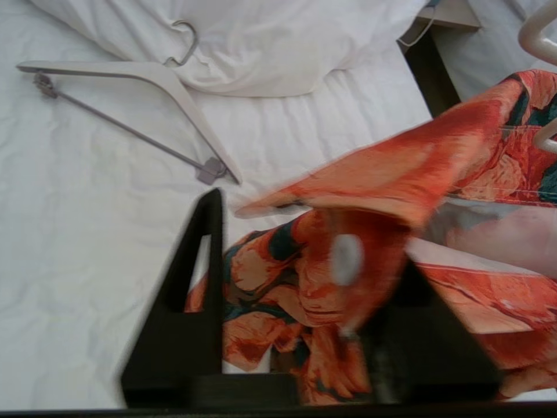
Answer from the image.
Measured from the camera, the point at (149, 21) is 26.3 in away.
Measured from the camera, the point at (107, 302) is 19.9 in away.
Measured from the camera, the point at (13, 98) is 24.0 in away.
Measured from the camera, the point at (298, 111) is 32.5 in away.
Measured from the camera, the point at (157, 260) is 22.1 in away.
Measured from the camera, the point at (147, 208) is 23.6 in away.
